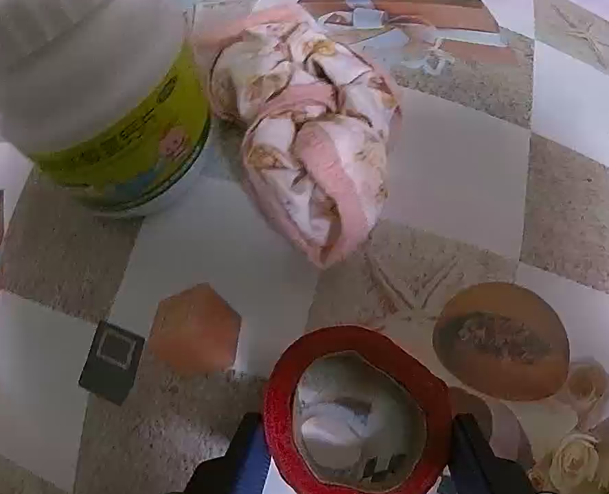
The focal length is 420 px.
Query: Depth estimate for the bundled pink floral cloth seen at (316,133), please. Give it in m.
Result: ~0.119 m
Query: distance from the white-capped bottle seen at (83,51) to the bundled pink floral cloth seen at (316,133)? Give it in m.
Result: ~0.069 m
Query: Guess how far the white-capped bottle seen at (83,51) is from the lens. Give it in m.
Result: ~0.072 m
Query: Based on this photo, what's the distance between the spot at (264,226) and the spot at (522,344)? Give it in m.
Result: ~0.095 m
